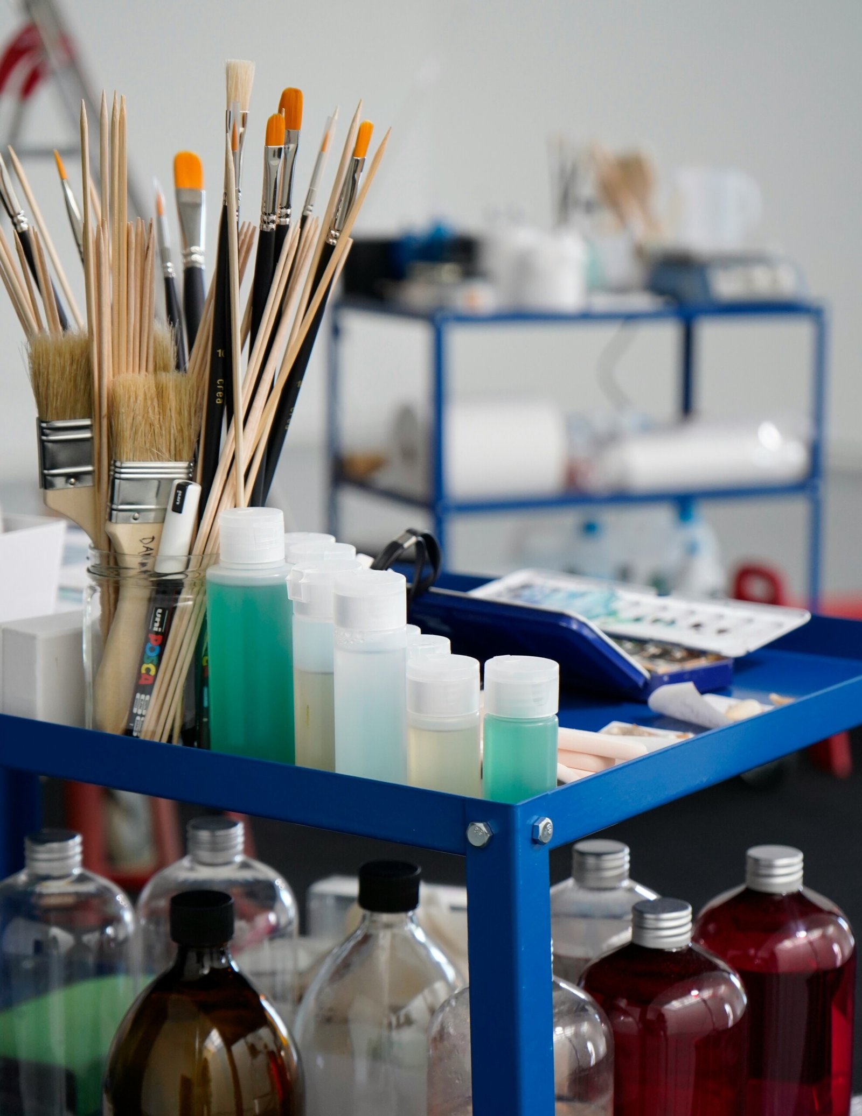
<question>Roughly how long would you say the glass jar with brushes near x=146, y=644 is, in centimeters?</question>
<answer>10 centimetres</answer>
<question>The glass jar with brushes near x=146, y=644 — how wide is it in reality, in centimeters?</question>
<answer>7 centimetres</answer>
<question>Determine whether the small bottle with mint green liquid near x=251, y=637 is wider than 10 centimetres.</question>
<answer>no</answer>
